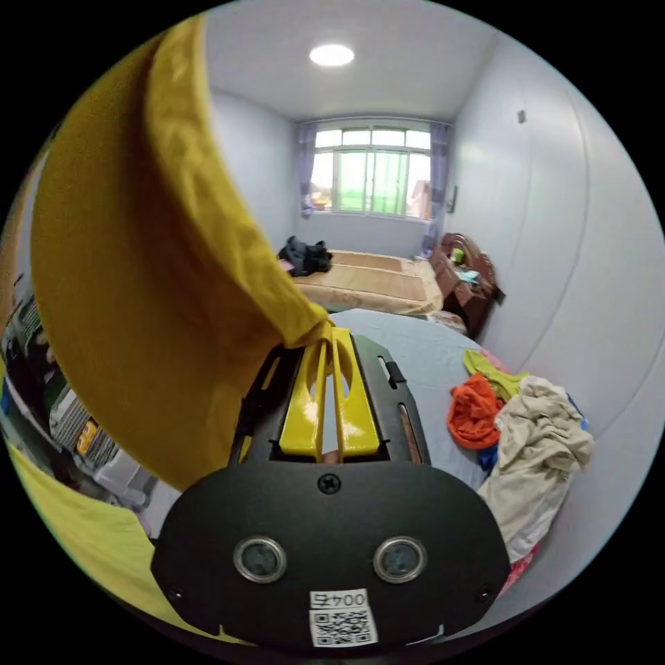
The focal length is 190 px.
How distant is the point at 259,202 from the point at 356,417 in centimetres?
326.5

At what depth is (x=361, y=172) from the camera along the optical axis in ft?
8.698

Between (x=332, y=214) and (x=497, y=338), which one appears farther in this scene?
(x=332, y=214)

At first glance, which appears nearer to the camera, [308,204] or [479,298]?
[479,298]

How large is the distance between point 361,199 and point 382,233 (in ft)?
2.472

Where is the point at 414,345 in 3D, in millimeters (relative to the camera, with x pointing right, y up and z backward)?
(321, -31, -733)

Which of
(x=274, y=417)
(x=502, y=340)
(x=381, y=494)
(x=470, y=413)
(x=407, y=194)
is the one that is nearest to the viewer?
(x=381, y=494)

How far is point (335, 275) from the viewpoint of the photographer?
6.728ft

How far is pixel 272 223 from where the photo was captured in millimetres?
2768

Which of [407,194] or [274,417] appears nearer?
[274,417]

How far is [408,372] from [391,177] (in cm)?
352.8

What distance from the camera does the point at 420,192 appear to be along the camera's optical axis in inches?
100.30

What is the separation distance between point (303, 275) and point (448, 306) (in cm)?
148.1

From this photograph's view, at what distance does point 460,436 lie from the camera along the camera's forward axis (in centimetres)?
40.1

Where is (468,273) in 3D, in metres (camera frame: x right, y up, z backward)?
(1.114, 0.526, -1.326)

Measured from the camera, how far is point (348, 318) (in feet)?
2.847

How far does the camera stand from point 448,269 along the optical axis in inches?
64.91

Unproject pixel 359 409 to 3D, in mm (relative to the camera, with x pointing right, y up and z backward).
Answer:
(10, -28, -72)

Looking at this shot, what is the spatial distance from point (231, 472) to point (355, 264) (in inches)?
102.28

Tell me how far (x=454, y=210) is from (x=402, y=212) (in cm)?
107.7

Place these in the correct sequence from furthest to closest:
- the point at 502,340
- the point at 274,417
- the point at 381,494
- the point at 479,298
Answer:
the point at 479,298
the point at 502,340
the point at 274,417
the point at 381,494

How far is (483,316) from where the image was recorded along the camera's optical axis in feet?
3.690

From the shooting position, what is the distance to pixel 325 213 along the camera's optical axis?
3151mm
